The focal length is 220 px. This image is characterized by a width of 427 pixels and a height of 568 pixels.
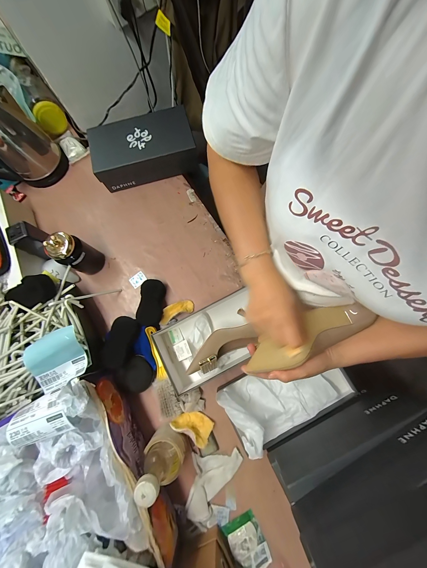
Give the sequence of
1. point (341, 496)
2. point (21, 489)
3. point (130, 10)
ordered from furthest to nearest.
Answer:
point (130, 10), point (21, 489), point (341, 496)

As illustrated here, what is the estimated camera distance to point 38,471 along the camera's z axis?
1.281 ft

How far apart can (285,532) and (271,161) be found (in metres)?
0.767

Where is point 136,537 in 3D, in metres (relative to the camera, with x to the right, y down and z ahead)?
(-0.143, 0.472, 0.405)

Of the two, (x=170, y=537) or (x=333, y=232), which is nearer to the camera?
(x=333, y=232)

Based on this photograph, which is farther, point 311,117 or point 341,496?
point 341,496

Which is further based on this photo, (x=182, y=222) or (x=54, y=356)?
(x=182, y=222)

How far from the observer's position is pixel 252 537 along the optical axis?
19.55 inches

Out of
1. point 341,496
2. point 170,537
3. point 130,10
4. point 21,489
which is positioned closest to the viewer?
point 341,496

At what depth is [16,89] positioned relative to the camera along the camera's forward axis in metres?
0.664

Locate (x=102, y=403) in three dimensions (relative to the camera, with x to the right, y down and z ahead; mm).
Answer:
(-228, 245, 446)

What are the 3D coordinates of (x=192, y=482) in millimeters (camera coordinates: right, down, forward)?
(-50, 482, 526)

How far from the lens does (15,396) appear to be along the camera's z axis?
17.85 inches

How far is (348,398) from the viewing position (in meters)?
0.519

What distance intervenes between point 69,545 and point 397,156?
66.9cm

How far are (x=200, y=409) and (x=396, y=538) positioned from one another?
1.291 feet

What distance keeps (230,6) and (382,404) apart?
1075 mm

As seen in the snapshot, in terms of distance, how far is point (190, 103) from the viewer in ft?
2.308

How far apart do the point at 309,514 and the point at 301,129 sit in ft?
1.619

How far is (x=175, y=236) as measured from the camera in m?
0.667

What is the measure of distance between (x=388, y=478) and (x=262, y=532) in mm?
390

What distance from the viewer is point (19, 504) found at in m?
0.375

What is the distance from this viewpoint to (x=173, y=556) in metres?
0.427
